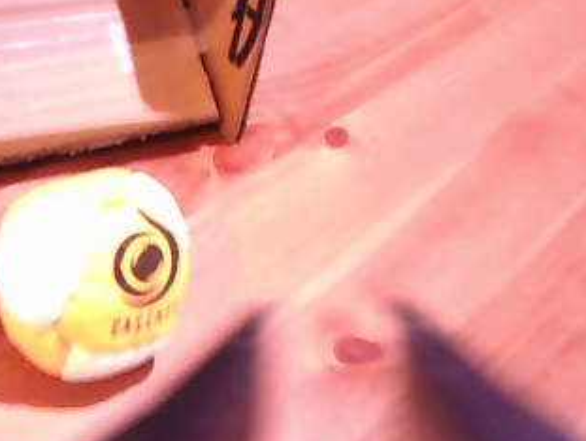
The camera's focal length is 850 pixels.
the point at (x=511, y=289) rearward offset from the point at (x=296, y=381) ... 5 centimeters
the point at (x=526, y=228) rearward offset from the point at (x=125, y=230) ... 12 centimeters
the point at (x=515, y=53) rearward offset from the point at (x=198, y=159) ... 11 centimeters
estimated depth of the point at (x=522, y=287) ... 31 centimeters
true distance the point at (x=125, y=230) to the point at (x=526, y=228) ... 18 centimeters
